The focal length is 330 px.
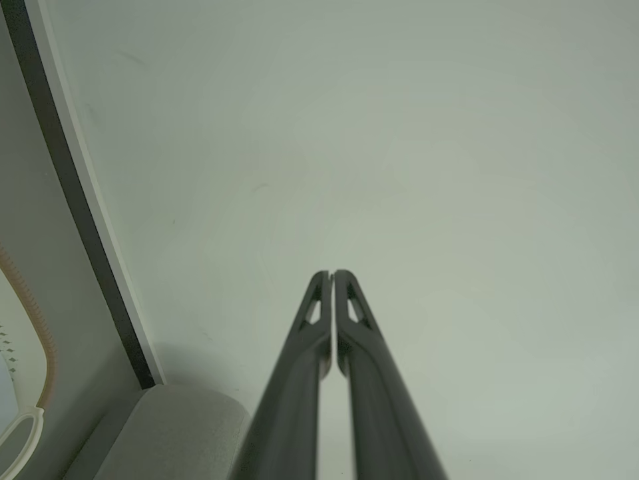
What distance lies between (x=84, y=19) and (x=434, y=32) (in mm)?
528

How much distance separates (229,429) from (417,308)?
0.469 metres

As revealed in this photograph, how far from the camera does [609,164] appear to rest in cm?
55.1

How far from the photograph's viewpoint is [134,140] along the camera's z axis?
570 mm

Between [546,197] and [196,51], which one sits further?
[546,197]

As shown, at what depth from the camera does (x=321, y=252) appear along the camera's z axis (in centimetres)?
65.9

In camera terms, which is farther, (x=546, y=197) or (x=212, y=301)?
(x=212, y=301)

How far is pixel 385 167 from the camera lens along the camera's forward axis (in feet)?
1.902

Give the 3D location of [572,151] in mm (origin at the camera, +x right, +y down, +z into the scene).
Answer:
(437, -153, 548)

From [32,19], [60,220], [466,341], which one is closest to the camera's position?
[32,19]

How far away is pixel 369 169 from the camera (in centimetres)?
58.2

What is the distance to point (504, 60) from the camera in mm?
498

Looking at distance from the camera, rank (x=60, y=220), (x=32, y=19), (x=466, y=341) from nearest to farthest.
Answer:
(x=32, y=19), (x=60, y=220), (x=466, y=341)

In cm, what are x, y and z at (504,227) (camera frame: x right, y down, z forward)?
(35.7, -2.4, 61.9)

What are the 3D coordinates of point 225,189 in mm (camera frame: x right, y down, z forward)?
(-174, -92, 606)

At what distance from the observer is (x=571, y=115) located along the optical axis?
524 mm

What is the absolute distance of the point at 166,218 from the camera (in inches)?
25.06

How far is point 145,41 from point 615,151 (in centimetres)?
79.5

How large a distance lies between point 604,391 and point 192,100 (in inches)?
45.65

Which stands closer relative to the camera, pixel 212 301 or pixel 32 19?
pixel 32 19

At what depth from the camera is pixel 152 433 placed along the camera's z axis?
0.599 m

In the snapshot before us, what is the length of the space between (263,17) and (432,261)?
0.518 m
